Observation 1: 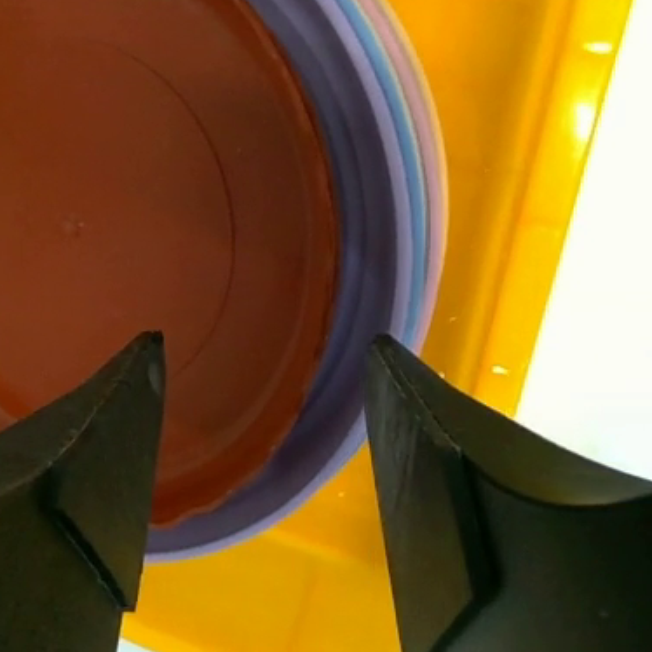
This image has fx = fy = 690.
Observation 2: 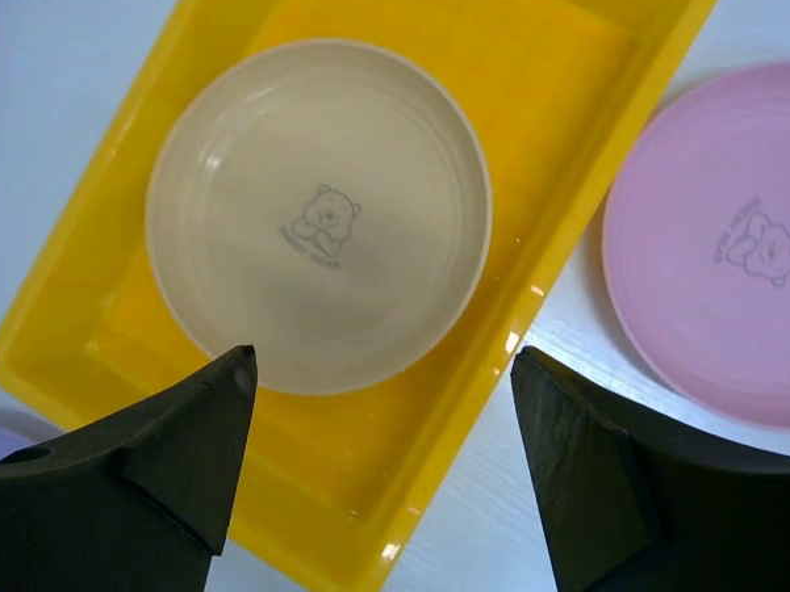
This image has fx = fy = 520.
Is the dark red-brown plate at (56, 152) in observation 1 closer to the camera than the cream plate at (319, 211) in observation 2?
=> Yes
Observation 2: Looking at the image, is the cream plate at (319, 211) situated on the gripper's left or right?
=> Left
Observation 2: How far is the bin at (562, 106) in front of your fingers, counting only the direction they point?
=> 0.199 m
